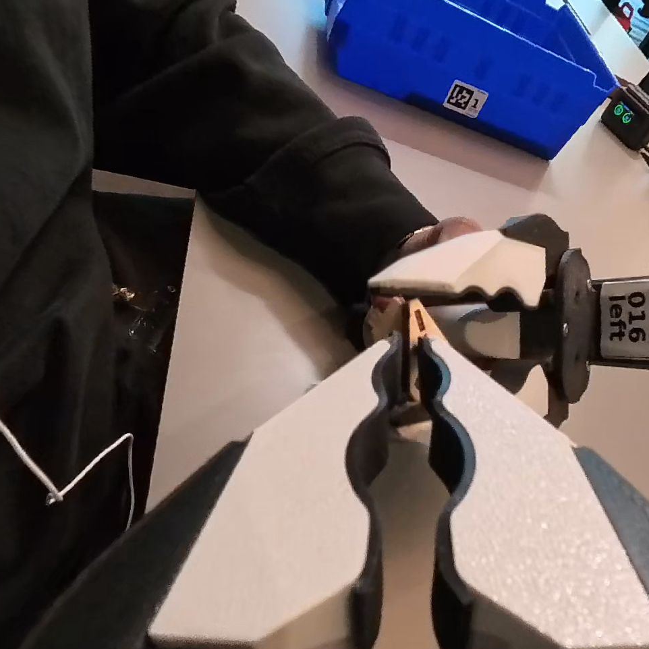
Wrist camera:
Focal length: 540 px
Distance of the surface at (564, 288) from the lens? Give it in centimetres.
roughly 22.5 centimetres
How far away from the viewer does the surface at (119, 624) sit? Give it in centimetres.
roughly 6.7 centimetres
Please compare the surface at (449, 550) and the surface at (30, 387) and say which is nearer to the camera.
the surface at (449, 550)
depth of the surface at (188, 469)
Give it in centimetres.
roughly 26.1 centimetres
